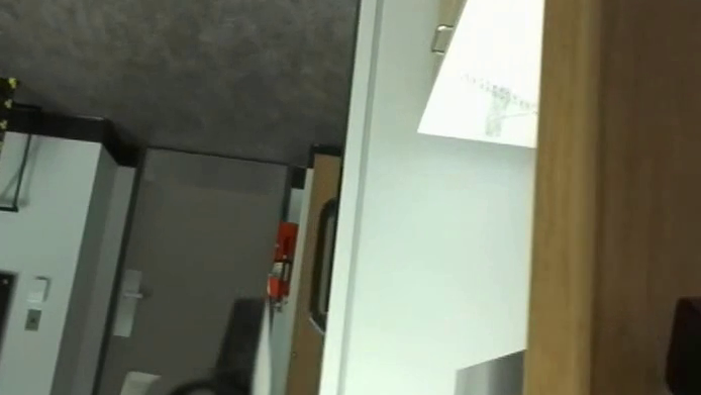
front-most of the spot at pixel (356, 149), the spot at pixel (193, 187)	The spot at pixel (356, 149)
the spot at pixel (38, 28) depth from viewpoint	11 feet
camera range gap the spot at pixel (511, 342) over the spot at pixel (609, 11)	5 feet
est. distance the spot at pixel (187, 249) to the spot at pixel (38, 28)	6 feet
